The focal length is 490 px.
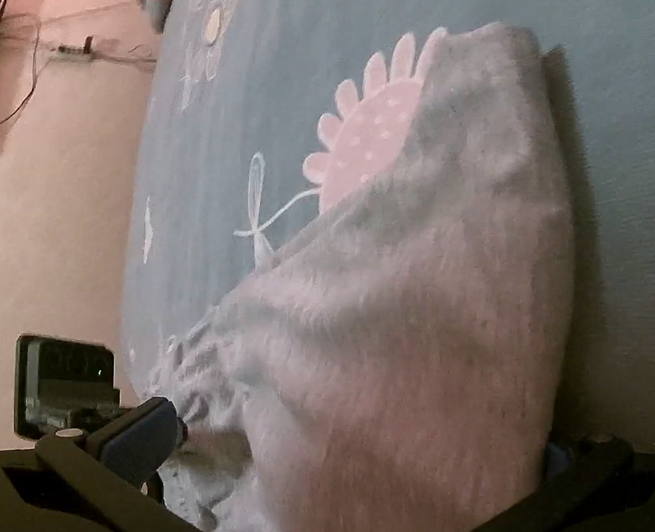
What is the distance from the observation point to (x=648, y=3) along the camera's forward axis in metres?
0.09

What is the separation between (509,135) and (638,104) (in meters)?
0.04

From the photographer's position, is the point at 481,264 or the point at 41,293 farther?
the point at 41,293

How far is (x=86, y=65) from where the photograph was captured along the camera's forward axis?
1626 millimetres

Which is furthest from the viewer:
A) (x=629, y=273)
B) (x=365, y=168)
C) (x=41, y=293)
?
(x=41, y=293)

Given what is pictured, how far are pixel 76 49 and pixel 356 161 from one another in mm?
1854

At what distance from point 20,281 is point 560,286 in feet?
5.96

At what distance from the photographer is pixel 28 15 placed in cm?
149.4

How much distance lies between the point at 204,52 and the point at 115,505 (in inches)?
23.63

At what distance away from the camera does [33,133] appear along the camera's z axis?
60.52 inches

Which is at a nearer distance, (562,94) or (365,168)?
(562,94)

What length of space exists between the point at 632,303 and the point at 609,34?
71 mm

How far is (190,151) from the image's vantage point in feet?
1.81

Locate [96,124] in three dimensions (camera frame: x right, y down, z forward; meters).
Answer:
(-0.871, -0.539, 1.654)

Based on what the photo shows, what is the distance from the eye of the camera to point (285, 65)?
0.31 metres

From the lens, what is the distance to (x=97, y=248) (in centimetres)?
164.6

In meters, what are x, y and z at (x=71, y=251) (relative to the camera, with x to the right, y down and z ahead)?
(-0.925, -0.060, 1.598)

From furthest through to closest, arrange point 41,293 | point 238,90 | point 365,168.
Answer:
point 41,293 > point 238,90 > point 365,168

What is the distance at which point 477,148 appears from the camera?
113 millimetres

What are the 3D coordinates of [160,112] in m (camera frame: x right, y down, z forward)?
(-0.326, -0.303, 0.890)

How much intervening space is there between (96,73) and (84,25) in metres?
0.23

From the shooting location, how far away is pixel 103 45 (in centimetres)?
165.1

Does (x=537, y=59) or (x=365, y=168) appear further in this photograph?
(x=365, y=168)
